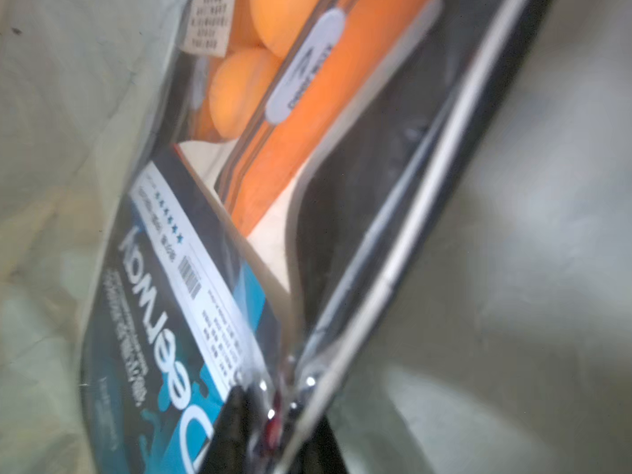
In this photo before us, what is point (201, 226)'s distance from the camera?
11.1 cm

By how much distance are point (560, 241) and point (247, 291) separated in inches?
3.48

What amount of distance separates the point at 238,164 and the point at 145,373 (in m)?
0.093

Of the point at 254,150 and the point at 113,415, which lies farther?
the point at 113,415

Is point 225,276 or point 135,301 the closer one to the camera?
point 225,276

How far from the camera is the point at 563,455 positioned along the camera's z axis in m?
0.090

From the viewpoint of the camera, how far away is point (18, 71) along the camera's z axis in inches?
5.95

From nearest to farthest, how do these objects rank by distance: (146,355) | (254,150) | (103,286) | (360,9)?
(360,9)
(254,150)
(146,355)
(103,286)

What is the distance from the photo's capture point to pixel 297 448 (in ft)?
0.229

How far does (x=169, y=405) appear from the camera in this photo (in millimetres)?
110

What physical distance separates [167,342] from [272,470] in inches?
2.78

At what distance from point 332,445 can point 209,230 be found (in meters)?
0.074

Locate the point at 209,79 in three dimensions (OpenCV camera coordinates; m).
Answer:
(-0.044, -0.060, 0.119)

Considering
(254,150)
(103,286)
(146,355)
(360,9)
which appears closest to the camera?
(360,9)

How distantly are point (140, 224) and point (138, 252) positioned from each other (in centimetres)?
1.3

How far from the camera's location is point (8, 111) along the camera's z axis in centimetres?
15.6

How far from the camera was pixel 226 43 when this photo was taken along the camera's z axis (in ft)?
0.373

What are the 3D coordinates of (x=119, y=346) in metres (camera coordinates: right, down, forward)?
(-0.094, 0.049, 0.132)

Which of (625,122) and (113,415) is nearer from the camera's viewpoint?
(625,122)

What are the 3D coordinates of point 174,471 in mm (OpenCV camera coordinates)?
(-53, 81, 105)

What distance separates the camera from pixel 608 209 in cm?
8.8

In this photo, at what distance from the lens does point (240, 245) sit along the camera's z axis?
0.099m

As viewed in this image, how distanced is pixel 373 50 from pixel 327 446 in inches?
3.21
